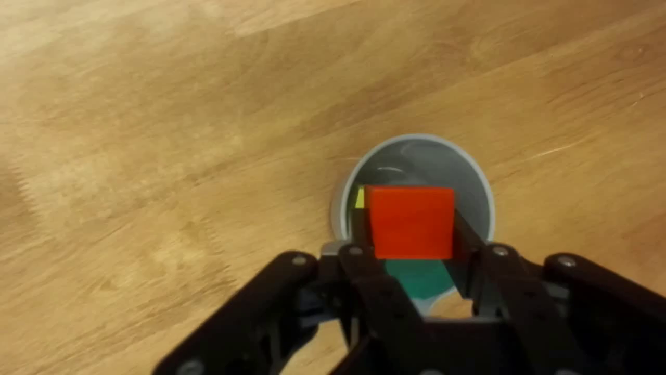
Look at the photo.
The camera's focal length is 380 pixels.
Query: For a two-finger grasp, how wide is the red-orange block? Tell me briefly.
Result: It measures about 35 mm.
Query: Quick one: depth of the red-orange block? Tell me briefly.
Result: The camera is 156 mm from the red-orange block.
